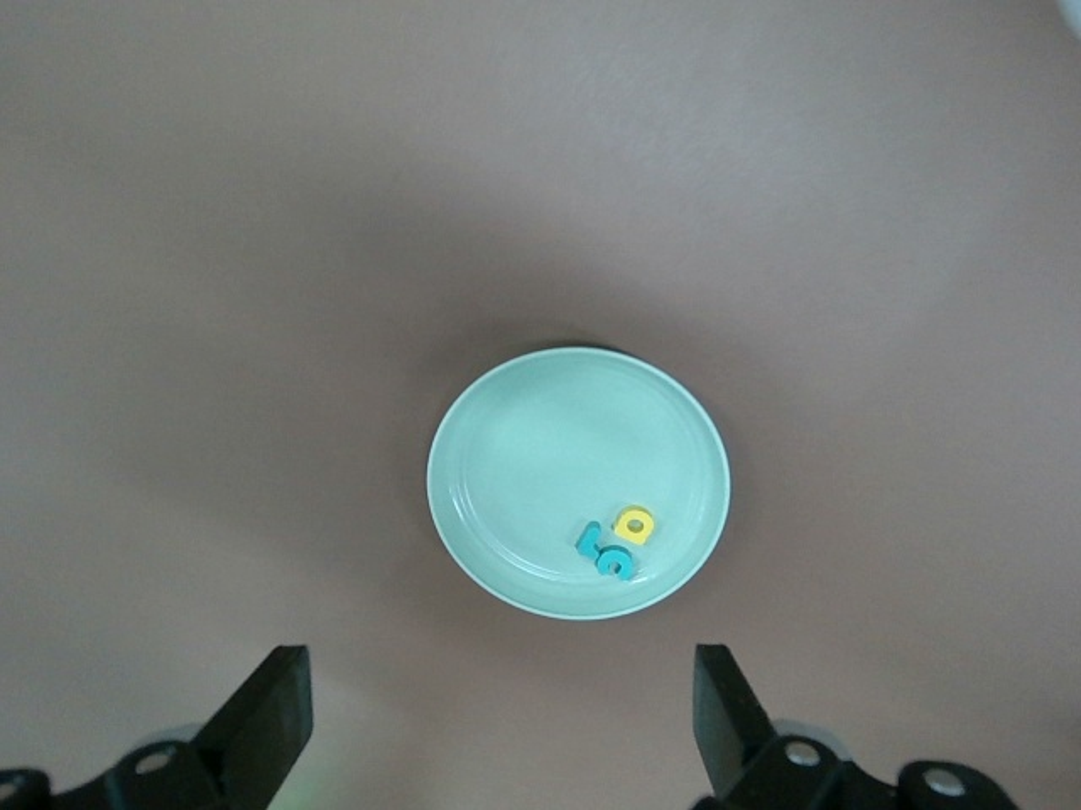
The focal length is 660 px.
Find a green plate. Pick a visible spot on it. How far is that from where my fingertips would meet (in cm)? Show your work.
Where the fingertips would meet: pixel (504, 659), depth ≈ 16.4 cm
Green plate: pixel (568, 437), depth ≈ 43.9 cm
Forward = object depth − fingertip depth = 43.9 − 16.4 = 27.5 cm
Right of the fingertips ≈ 2.6 cm
Down from the fingertips ≈ -4.5 cm
Straight-line distance = √(forward² + right² + down²) = √(27.5² + 2.6² + (-4.5)²) = 28.0 cm
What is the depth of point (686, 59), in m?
0.362
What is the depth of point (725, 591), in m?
0.474
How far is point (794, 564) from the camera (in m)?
0.462
